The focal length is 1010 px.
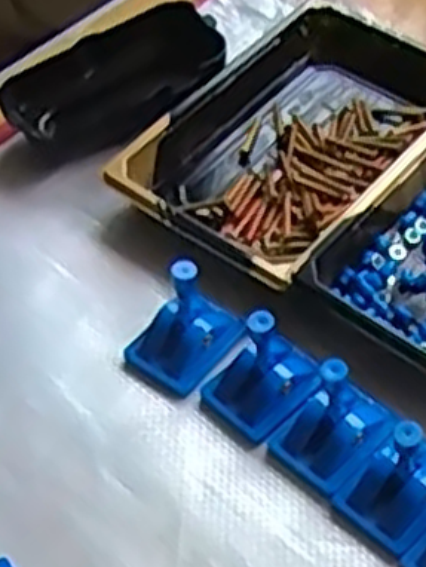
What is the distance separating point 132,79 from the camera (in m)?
0.521

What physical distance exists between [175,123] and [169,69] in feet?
0.142

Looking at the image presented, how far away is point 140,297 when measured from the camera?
1.463 feet

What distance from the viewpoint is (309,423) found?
0.382m

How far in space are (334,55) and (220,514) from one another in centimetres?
26.4

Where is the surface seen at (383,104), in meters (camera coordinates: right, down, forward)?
(0.086, -0.090, 0.505)

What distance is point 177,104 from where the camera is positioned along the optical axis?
1.622 feet

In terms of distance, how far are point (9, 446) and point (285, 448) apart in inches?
4.25

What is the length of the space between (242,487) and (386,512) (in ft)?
0.184

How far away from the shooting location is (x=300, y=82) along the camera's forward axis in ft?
1.728

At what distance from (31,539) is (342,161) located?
0.228 meters

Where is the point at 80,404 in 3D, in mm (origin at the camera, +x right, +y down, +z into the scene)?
(-52, 49, 409)

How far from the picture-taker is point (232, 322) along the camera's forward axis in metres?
0.421

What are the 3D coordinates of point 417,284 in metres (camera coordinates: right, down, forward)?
(0.088, 0.000, 0.430)

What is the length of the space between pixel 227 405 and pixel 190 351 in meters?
0.028

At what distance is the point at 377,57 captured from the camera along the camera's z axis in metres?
0.517

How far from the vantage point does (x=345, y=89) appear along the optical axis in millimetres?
518

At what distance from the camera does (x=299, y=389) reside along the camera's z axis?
0.392m
